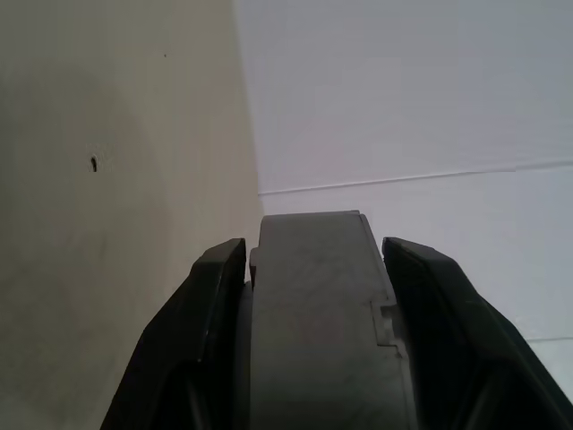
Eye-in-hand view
- If you stretched a string from the spot at pixel x=327, y=300 straight to the spot at pixel x=148, y=329, how long would it be? Use cm.
- about 3.5 centimeters
- From where this photo was taken, how far away is the spot at pixel x=274, y=335? Use cm.
- about 6.6 centimeters
- Say the depth of the spot at pixel x=265, y=318. Use cm.
- about 6.9 centimeters
- Work out how far the spot at pixel x=323, y=299 is from the camera's viewpoint. Use cm.
- about 7.2 centimeters
- From this vantage point, how far off is the spot at pixel x=439, y=269? Use cm.
- about 7.0 centimeters
